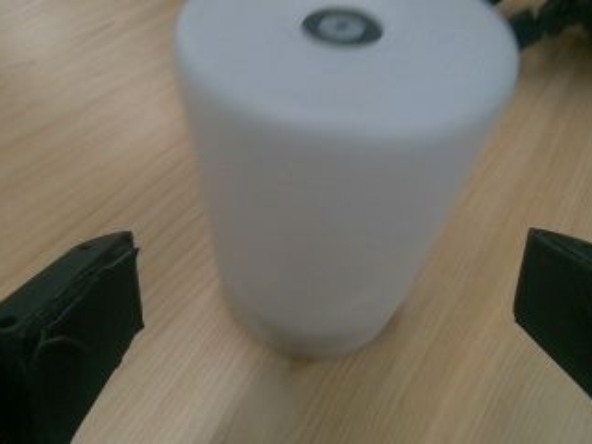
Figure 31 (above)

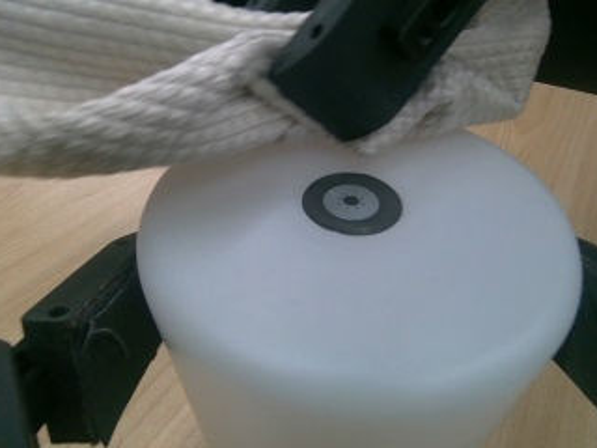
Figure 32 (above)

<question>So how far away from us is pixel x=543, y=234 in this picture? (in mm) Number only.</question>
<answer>64</answer>
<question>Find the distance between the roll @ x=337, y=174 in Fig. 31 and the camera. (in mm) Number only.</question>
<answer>83</answer>
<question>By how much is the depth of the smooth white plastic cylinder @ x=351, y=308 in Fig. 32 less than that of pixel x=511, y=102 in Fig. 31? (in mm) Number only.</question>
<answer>229</answer>
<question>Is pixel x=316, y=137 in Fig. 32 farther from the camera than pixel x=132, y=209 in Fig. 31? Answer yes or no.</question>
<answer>no</answer>
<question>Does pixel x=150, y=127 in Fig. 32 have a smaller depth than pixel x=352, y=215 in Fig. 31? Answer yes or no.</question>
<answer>yes</answer>
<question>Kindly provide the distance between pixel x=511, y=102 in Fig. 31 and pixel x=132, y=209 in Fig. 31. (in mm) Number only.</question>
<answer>258</answer>
